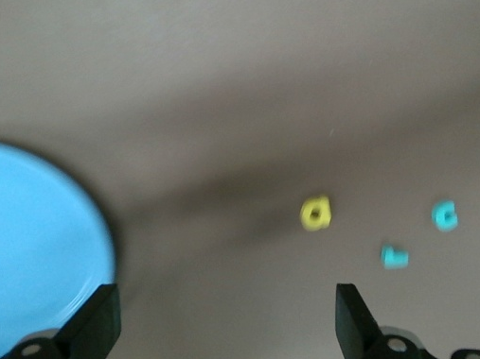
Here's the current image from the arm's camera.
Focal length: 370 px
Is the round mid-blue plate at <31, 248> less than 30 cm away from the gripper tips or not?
Yep.

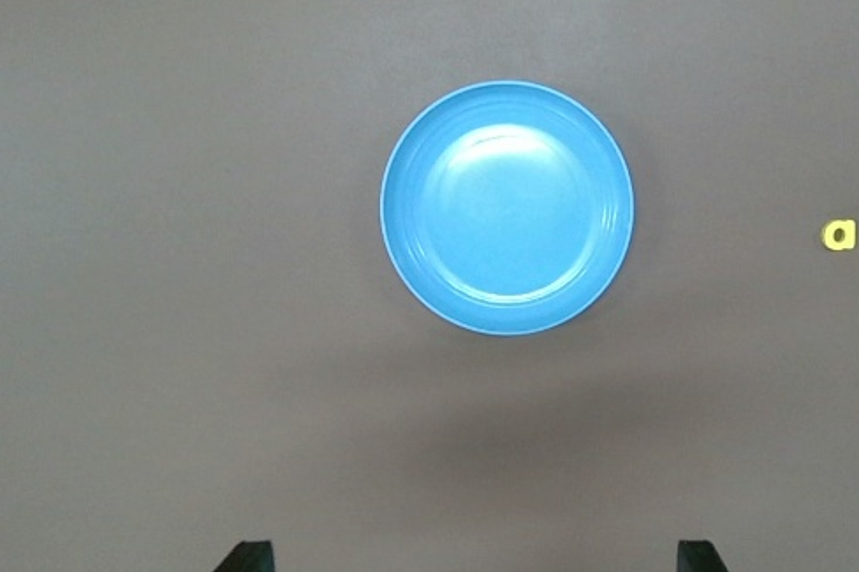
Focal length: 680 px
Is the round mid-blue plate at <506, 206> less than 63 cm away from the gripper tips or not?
Yep.

